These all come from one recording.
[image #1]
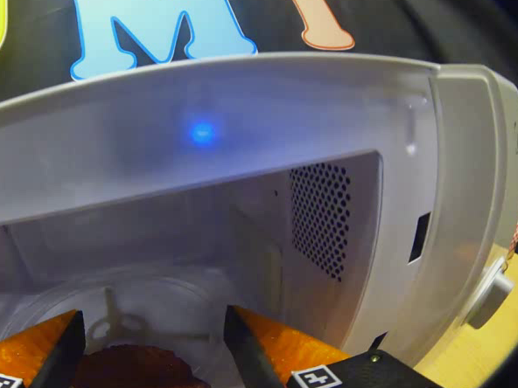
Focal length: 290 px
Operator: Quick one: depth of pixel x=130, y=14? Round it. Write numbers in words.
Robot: thirty-nine centimetres
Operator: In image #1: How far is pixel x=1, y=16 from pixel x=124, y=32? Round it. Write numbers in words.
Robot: twenty-six centimetres
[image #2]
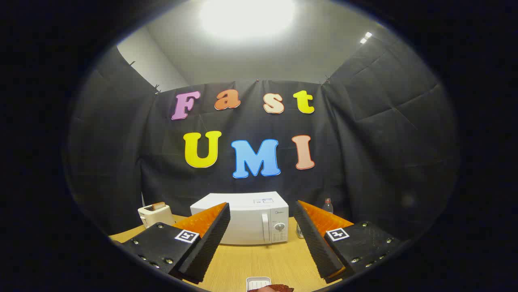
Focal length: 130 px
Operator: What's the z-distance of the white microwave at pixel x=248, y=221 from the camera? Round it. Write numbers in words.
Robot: forty-three centimetres
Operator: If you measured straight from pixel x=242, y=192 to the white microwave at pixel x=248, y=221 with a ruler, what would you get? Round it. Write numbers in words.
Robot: forty-eight centimetres
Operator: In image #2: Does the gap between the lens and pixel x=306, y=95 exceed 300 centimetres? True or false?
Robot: false
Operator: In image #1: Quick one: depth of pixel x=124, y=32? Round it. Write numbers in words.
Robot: thirty-nine centimetres
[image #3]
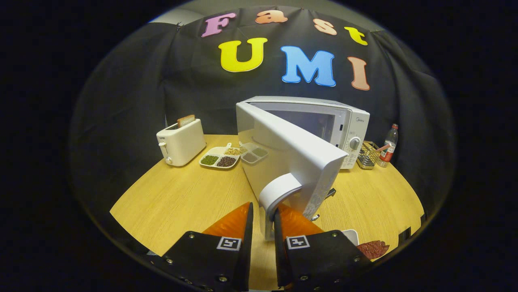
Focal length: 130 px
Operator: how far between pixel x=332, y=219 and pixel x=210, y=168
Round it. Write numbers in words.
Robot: forty-three centimetres
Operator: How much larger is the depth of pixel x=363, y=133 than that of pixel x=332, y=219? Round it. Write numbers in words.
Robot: eight centimetres
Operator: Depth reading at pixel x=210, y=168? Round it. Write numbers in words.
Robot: forty-five centimetres
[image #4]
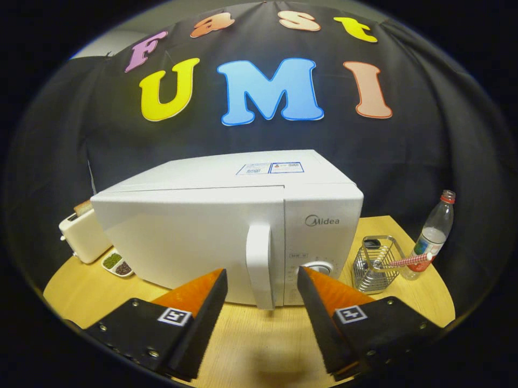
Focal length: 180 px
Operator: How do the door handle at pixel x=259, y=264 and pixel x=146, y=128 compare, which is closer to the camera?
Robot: the door handle at pixel x=259, y=264
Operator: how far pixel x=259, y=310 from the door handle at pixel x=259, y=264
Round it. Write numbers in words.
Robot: eighteen centimetres
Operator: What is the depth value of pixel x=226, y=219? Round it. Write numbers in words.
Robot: fifteen centimetres
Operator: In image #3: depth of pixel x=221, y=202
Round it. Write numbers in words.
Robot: thirty-one centimetres
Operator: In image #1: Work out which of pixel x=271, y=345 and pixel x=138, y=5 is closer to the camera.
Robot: pixel x=271, y=345
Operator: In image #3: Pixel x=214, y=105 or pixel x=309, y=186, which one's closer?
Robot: pixel x=309, y=186
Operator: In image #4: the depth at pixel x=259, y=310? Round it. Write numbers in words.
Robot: twenty-three centimetres
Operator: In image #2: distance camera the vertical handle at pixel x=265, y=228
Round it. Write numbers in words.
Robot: forty-two centimetres
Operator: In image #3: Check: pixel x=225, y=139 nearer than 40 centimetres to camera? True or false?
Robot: false
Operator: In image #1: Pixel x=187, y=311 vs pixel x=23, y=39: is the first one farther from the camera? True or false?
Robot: false
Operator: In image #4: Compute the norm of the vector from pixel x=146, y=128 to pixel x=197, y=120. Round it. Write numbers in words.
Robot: twenty-five centimetres
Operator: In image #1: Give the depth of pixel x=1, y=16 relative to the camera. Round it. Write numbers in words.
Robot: twenty-seven centimetres
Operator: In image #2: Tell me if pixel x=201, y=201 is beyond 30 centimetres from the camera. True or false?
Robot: true
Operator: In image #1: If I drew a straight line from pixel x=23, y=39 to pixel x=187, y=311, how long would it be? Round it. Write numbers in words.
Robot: fifty-six centimetres
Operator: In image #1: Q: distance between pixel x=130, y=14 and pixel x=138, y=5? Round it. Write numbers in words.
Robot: three centimetres
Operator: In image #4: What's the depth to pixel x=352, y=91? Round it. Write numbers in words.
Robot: forty-six centimetres
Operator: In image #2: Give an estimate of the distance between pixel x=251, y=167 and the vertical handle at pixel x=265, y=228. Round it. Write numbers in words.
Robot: fifty-seven centimetres
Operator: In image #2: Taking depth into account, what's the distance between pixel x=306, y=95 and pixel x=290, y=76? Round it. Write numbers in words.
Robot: one hundred six centimetres
